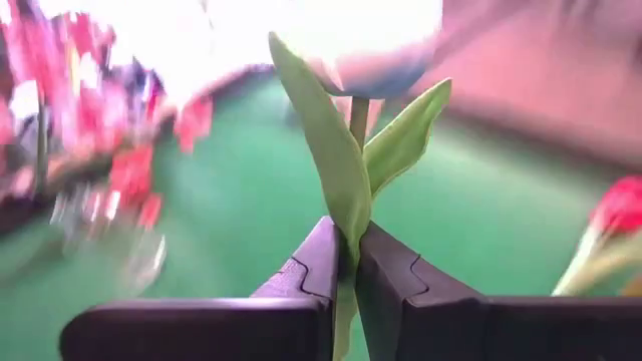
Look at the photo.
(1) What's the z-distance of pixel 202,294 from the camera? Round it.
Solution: 15 inches
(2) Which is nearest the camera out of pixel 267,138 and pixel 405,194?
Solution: Pixel 405,194
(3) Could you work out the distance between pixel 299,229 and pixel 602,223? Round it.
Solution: 13 inches
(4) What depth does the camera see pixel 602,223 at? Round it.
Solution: 13 inches
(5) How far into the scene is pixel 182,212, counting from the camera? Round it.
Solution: 19 inches
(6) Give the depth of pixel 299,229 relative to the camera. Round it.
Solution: 17 inches
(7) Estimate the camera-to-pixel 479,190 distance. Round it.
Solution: 16 inches
